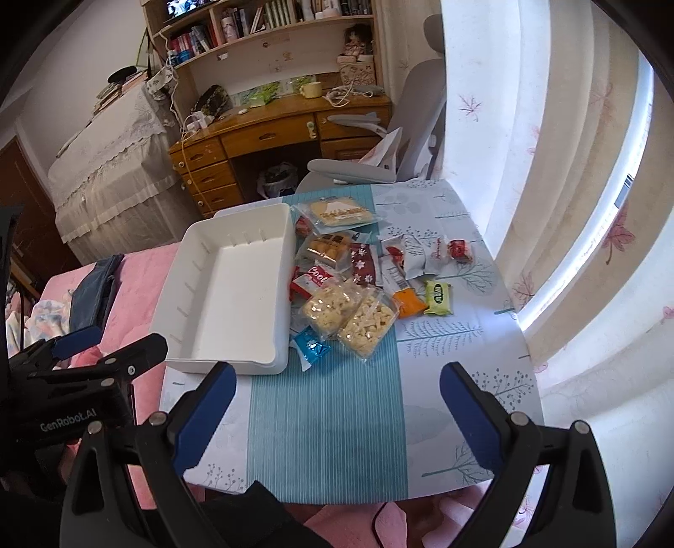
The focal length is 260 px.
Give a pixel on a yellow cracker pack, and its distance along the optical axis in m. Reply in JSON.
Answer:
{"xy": [339, 213], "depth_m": 0.508}

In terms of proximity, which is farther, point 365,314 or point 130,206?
point 130,206

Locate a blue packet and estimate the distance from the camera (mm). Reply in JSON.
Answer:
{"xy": [311, 347], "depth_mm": 372}

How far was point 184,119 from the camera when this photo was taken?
1.101m

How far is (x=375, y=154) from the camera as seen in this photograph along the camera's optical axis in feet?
2.588

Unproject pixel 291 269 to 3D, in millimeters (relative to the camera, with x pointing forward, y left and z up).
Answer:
(470, 86, 38)

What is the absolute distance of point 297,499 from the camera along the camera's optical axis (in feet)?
0.894

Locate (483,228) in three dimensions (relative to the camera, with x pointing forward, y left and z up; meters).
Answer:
(0.489, -0.319, 0.135)

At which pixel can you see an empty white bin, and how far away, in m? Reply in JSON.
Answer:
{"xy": [232, 291], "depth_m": 0.493}

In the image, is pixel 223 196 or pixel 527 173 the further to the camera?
pixel 223 196

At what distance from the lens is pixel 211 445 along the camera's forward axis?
32.5 cm

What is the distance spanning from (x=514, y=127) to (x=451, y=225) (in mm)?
274

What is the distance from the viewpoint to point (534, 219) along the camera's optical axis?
0.294 metres

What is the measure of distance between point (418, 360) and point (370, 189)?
44.6 centimetres

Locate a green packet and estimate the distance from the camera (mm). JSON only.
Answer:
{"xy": [438, 297], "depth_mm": 410}

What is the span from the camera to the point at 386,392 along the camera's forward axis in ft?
1.155

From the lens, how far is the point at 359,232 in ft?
1.770

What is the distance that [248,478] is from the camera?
293 millimetres

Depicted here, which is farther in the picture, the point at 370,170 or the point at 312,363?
the point at 370,170

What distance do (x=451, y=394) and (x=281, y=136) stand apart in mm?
1302

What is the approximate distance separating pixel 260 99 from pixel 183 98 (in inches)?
20.51
